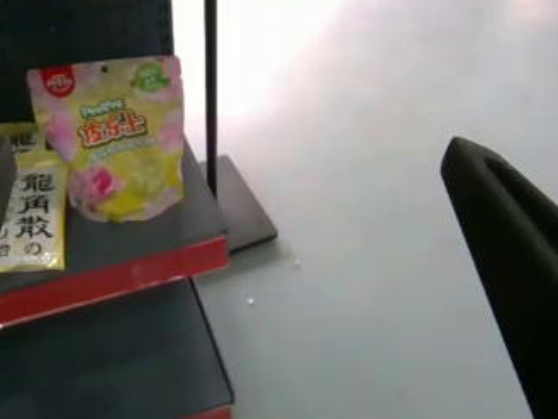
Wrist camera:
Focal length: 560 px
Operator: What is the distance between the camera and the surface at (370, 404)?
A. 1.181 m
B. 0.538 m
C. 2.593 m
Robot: A
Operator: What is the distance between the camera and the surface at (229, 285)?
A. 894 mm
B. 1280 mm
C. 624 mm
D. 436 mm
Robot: B
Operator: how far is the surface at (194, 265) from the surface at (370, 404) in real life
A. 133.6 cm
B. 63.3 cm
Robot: B
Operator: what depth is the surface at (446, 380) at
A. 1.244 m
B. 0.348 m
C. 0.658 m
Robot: A
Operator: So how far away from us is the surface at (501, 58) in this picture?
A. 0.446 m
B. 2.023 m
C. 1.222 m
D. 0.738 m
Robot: B
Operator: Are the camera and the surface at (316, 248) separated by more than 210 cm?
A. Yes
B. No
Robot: B
